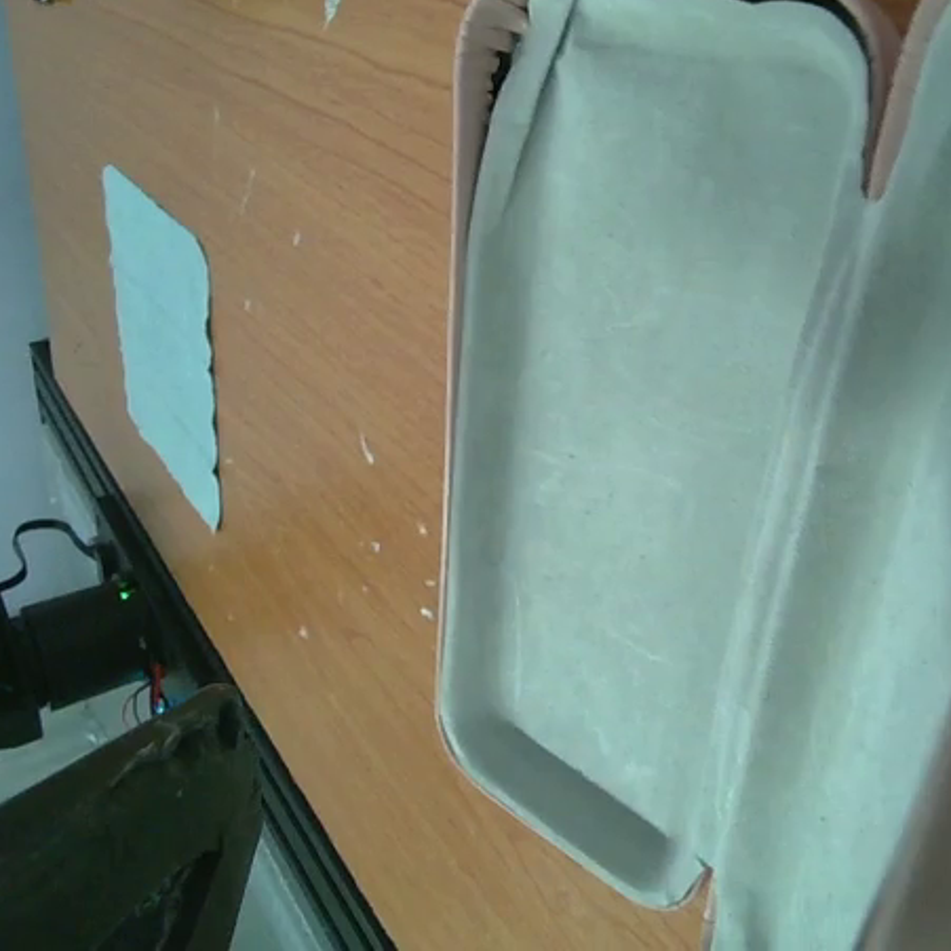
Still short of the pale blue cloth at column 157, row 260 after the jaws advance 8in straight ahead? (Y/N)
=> Y
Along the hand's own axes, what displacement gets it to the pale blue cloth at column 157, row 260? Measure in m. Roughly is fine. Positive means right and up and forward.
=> -0.20, -0.03, 0.29
